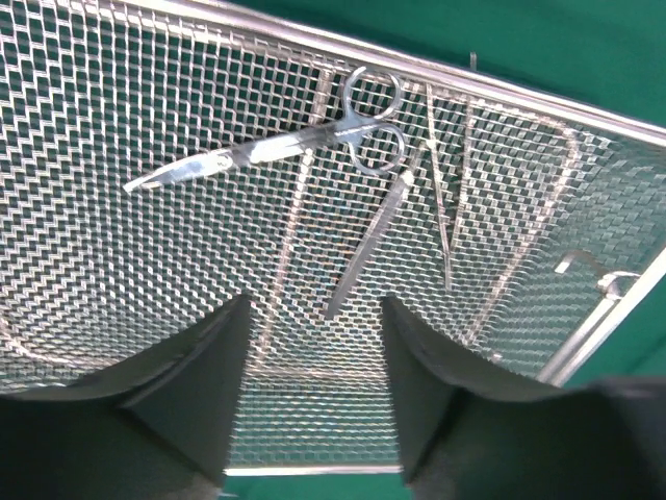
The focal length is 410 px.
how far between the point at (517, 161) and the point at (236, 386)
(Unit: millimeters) roughly 187 mm
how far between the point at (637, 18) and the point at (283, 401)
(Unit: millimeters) roughly 301 mm
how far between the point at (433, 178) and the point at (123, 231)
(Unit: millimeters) roughly 167 mm
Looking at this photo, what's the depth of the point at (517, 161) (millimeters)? roughly 223 mm
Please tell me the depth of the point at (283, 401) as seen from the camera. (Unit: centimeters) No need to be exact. roughly 30 cm
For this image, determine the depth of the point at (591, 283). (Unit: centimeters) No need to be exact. roughly 22 cm
